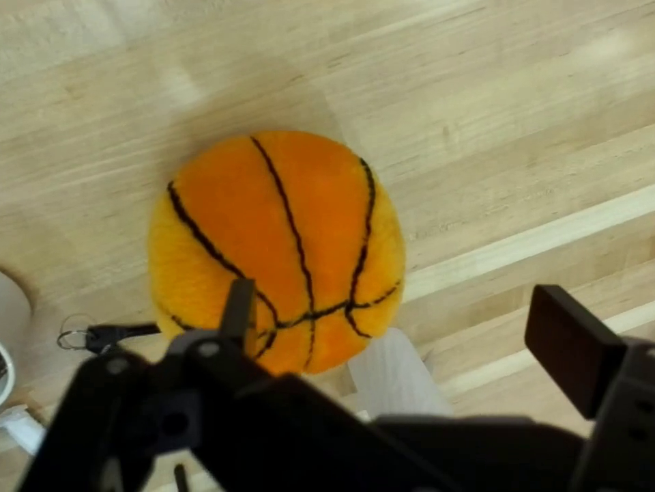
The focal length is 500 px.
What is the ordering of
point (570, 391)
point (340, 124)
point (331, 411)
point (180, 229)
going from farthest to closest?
1. point (340, 124)
2. point (180, 229)
3. point (570, 391)
4. point (331, 411)

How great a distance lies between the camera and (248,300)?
0.139 m

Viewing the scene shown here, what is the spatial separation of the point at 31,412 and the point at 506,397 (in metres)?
0.408

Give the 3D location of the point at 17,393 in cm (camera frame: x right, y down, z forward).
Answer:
(-21.2, 10.1, 33.3)

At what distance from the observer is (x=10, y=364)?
0.846ft

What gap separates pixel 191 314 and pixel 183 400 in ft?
0.381

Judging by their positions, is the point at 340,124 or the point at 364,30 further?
the point at 340,124

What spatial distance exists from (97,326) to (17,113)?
0.465 feet

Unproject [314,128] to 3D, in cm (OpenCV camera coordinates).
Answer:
(-0.8, -6.9, 29.5)

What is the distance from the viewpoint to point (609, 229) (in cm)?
40.6

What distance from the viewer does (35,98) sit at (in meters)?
0.246

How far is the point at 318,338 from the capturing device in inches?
9.39

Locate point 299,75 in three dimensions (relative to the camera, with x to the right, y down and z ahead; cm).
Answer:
(-1.6, -9.4, 27.7)

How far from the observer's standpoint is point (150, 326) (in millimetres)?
332

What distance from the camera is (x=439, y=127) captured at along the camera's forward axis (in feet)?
1.041

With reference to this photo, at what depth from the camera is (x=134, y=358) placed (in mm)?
107

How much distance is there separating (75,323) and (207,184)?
0.161 meters

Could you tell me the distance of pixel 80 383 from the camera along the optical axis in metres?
0.097

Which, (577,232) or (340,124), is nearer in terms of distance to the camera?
(340,124)

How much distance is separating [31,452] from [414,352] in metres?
0.288

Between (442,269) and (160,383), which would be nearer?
(160,383)

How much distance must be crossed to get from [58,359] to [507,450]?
1.059 feet

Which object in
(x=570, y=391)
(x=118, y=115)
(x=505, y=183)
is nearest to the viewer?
(x=570, y=391)
